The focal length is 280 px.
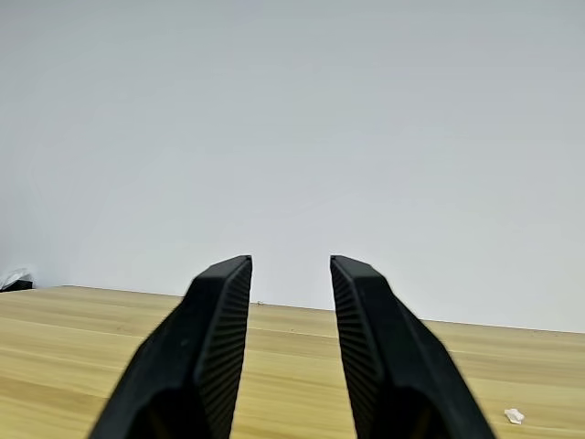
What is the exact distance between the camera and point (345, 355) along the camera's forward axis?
7.7cm

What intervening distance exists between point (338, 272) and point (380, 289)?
0.059 ft

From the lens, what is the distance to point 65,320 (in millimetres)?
570

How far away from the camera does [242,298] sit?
0.275 ft

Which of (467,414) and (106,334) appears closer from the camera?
(467,414)

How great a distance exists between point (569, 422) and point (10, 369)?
679 mm

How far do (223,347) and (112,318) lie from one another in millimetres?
660

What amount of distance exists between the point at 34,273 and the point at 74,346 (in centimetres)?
61.7

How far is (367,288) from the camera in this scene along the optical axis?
71 millimetres

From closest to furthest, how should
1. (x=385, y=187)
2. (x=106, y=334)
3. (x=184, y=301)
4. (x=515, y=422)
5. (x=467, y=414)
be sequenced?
(x=467, y=414), (x=184, y=301), (x=515, y=422), (x=106, y=334), (x=385, y=187)

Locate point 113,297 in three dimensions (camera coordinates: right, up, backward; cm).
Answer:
(-49.8, -17.2, -77.7)

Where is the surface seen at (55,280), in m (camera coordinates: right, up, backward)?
(-0.731, -0.137, -0.854)

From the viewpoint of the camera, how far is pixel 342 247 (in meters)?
0.69

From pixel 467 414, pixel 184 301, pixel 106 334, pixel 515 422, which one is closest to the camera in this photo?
pixel 467 414

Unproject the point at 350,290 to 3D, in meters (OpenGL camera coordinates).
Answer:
(0.015, -0.014, -0.073)

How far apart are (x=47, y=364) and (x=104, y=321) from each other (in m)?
0.20

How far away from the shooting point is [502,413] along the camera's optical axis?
0.31 metres

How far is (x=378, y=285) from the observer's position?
2.83 inches

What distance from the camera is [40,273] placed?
86.0 centimetres

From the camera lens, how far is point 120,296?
0.78m

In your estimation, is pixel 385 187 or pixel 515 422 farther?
pixel 385 187

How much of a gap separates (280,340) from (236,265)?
0.46 meters
